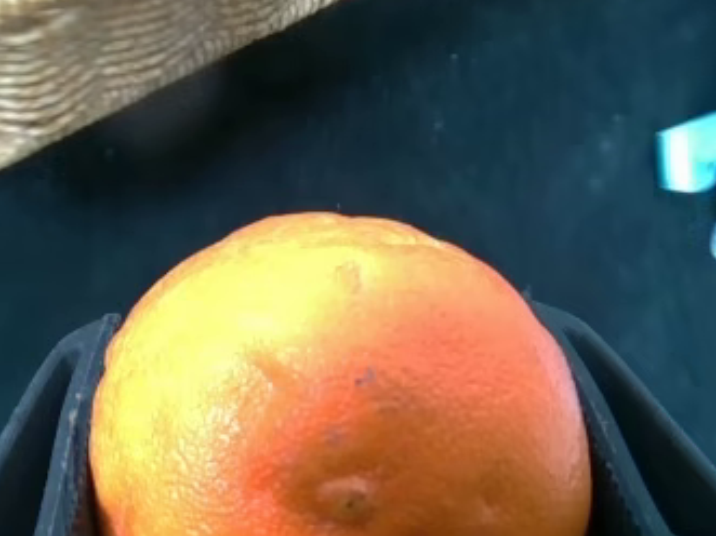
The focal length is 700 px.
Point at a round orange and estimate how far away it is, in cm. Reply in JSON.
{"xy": [342, 454], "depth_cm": 7.2}
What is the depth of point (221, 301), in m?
0.083
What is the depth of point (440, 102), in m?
0.207
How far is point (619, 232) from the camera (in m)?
0.219
